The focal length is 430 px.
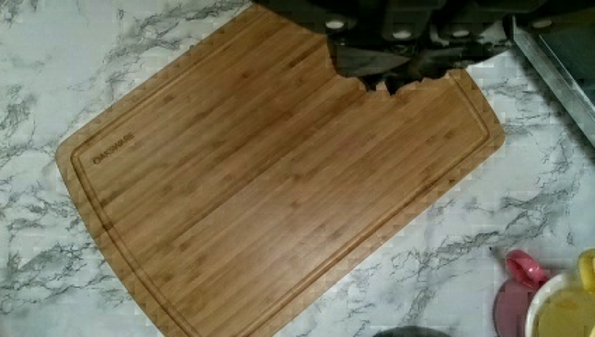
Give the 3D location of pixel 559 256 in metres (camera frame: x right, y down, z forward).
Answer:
(0.270, 0.098, 0.460)

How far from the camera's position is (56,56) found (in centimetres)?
49.4

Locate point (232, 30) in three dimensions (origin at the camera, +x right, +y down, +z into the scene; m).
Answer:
(-0.081, -0.151, 0.488)

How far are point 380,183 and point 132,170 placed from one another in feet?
0.864

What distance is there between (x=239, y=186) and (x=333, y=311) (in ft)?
0.530

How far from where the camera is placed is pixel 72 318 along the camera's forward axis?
1.439 feet

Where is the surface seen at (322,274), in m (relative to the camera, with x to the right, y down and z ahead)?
(0.018, 0.113, 0.445)

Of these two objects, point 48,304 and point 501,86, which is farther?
point 501,86

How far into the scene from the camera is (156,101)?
0.475 meters

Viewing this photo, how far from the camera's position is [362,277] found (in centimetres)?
45.4

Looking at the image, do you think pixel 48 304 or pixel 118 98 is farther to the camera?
pixel 118 98

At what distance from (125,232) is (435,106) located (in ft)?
1.162

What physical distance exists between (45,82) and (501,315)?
1.796ft

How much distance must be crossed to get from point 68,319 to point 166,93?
25.3 cm

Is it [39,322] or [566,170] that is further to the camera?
[566,170]

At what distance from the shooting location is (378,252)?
18.14 inches

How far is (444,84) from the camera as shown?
18.66 inches

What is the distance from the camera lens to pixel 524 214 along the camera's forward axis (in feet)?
1.537

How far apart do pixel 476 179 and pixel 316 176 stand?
17.7 centimetres

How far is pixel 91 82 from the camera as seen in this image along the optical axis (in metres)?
0.491

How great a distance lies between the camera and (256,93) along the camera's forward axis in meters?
0.473
